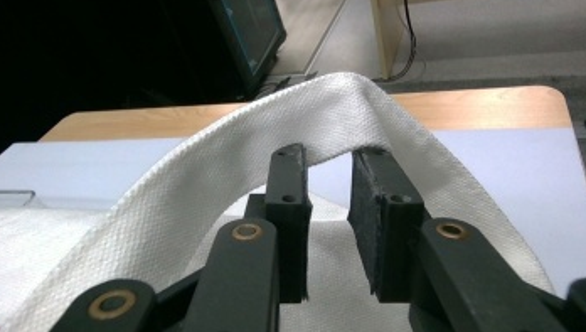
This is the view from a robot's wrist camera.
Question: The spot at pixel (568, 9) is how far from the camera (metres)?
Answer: 1.634 metres

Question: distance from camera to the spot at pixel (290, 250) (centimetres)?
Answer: 7.9 centimetres

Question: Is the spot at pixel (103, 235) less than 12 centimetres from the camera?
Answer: Yes

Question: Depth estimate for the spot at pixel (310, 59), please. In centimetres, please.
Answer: 198.0 centimetres

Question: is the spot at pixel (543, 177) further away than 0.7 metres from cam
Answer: No

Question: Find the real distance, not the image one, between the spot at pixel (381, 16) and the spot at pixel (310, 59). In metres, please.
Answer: 0.588 metres

